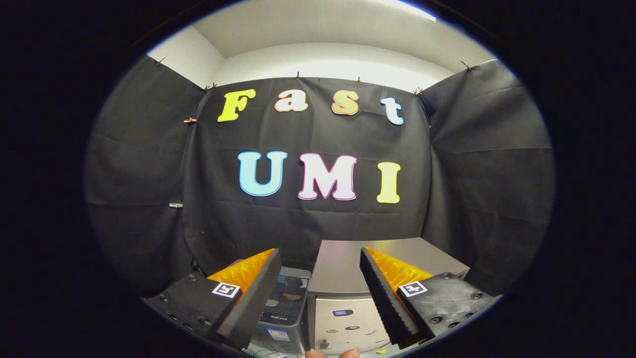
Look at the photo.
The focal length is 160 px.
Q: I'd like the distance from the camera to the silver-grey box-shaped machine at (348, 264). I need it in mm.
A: About 355mm.
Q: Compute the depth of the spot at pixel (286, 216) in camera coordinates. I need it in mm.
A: About 970mm.
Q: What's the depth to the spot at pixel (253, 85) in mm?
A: About 1002mm.
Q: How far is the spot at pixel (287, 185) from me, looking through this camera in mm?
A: About 982mm.
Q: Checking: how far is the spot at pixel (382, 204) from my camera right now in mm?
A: About 990mm.
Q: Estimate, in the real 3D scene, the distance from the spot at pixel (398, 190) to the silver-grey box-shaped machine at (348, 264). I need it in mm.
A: About 788mm.
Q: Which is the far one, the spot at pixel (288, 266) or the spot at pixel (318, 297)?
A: The spot at pixel (288, 266).
